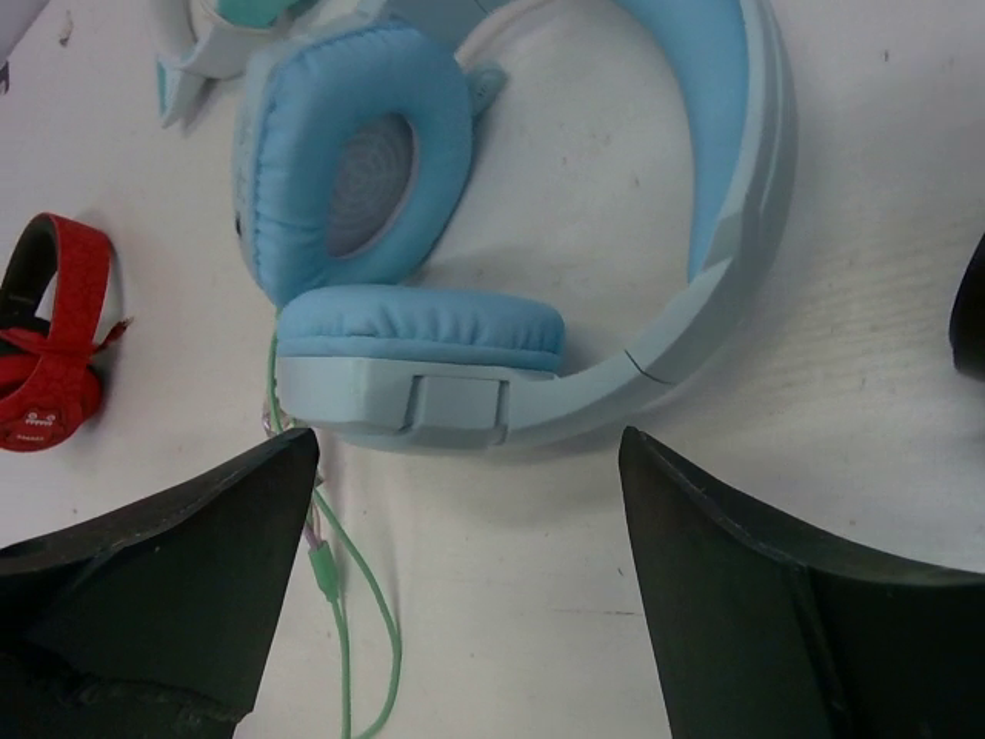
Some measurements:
1. Which is further into the scene, the padded cup @ (380, 322) or the headphones @ (50, 384)?
A. the padded cup B. the headphones
B. the headphones
2. how wide the padded cup @ (380, 322) is (centimetres)?
2.1 centimetres
3. How long is the padded cup @ (380, 322) from one end to the other?
A. 23.2 centimetres B. 14.9 centimetres C. 9.5 centimetres D. 6.1 centimetres
C. 9.5 centimetres
